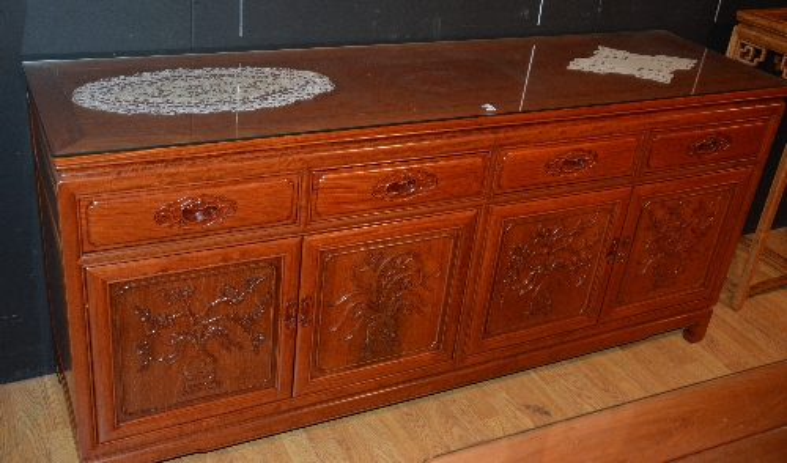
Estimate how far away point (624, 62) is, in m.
2.48
